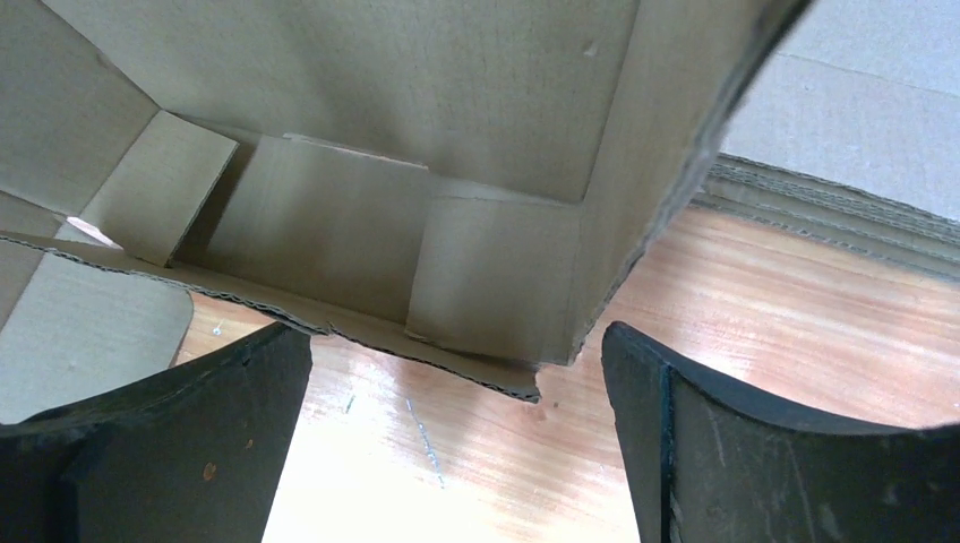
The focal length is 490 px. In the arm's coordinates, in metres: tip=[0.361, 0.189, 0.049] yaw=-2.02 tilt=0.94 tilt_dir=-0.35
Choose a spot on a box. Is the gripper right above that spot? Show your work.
Box: pixel (397, 170)
Spot straight below the gripper: (470, 322)
Gap right in the picture ≈ -0.028 m
Gap up in the picture ≈ 0.059 m
Picture right, in the arm's axes = (cos(yaw), sin(yaw)) = (cos(-2.02), sin(-2.02)) = (-0.434, -0.901)
Picture up, in the arm's axes = (-sin(yaw), cos(yaw)) = (0.901, -0.434)
Move = gap right × picture right + gap up × picture up = -0.028 × (-0.434, -0.901) + 0.059 × (0.901, -0.434) = (0.065, 0.000) m
New position = tip + move = (0.361, 0.189) + (0.065, 0.000) = (0.426, 0.189) m
Distance to move = √(0.065² + 0.000²) = 0.065 m
Lined up (within 0.02 m)? 0.065 ≥ 0.02, so no
